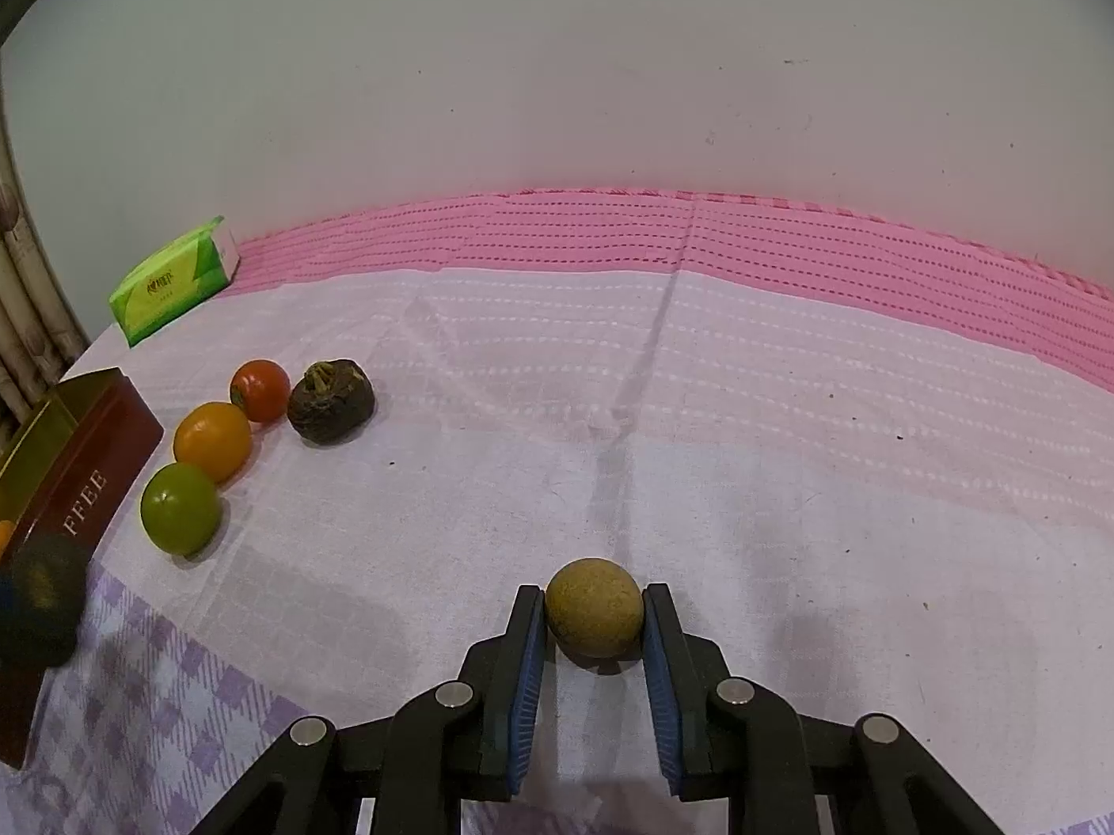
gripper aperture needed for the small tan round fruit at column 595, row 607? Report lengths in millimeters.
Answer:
Something like 22 mm.
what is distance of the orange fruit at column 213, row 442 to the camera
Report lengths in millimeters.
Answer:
The depth is 153 mm.
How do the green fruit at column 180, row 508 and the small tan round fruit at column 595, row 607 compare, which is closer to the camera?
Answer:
Looks like the small tan round fruit.
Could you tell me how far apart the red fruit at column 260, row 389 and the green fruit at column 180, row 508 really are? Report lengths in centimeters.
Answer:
6.7 cm or so.
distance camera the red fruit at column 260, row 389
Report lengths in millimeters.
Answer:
Close to 175 mm.
